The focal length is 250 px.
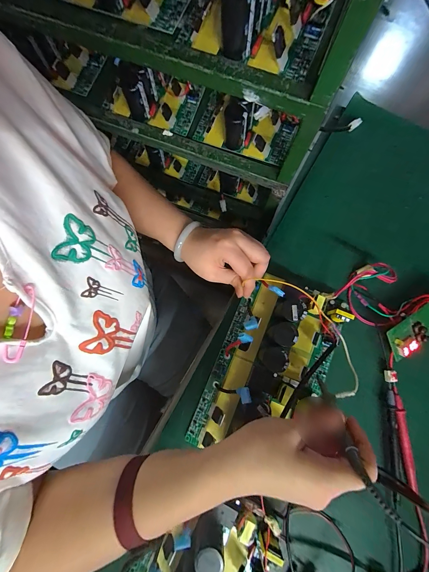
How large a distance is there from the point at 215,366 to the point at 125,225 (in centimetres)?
20.8

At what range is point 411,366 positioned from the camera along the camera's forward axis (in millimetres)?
404

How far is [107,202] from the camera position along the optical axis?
0.858 feet

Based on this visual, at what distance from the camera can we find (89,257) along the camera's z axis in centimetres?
22.8

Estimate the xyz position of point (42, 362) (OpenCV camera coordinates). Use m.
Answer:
(-0.141, 0.063, 0.208)

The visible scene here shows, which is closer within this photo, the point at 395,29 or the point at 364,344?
the point at 364,344

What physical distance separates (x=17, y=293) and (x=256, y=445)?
22.4 cm

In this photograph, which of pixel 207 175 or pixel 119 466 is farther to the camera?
pixel 207 175

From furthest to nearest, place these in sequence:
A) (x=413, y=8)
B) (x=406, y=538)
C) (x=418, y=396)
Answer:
(x=413, y=8)
(x=418, y=396)
(x=406, y=538)

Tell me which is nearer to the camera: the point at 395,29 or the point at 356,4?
the point at 356,4

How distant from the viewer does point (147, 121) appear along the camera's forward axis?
0.380 m

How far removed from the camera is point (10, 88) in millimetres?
184

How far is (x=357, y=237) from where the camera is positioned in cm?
37.8

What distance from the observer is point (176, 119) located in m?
0.381

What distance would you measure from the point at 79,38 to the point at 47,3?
51mm

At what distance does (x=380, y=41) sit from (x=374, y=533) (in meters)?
2.308

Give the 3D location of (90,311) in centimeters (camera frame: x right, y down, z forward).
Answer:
(-11.5, 2.4, 23.6)

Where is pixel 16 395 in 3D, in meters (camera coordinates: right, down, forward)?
(-0.151, 0.083, 0.193)

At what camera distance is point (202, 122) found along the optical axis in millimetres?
377

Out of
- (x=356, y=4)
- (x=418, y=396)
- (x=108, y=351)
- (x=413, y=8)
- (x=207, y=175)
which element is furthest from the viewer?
(x=413, y=8)

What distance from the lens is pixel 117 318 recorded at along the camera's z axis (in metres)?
0.257

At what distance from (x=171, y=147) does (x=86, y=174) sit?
0.575 ft

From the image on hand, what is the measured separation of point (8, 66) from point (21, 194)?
0.301ft
